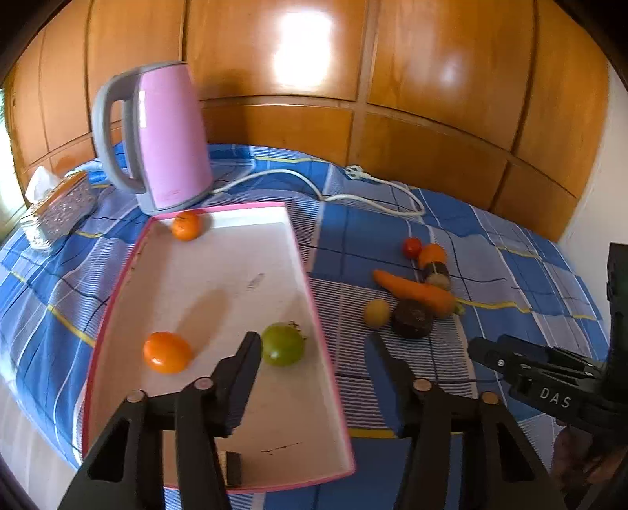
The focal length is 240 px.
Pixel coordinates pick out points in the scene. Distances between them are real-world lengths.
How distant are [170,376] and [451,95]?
608 mm

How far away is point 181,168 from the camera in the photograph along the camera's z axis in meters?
0.291

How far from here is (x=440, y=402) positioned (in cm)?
6.4

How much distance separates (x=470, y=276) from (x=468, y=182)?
302mm

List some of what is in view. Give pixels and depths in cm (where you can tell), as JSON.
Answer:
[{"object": "orange fruit", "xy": [432, 255], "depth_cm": 26.3}, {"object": "small dark block", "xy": [234, 467]}, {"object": "orange tomato", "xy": [167, 352], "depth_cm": 14.3}, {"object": "red tomato", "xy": [412, 247], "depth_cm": 29.0}, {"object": "pink-rimmed white tray", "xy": [220, 283], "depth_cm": 23.0}, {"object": "tissue box", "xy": [59, 204]}]

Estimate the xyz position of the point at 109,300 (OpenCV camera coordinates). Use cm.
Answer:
(-18.5, 2.5, 16.2)

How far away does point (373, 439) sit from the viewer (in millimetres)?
139

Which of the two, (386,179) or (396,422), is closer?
(396,422)

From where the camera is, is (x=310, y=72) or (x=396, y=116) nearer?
(x=310, y=72)

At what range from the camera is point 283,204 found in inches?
11.47

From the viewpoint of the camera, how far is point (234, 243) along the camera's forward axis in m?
0.275

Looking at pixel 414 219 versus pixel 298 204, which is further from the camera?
pixel 414 219

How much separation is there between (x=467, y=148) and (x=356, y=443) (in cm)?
55.8

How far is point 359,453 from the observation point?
131mm

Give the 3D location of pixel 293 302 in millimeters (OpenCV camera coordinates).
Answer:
(-17, 27, 221)

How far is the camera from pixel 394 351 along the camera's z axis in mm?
197

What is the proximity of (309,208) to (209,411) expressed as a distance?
0.972 feet

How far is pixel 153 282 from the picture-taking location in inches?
8.57
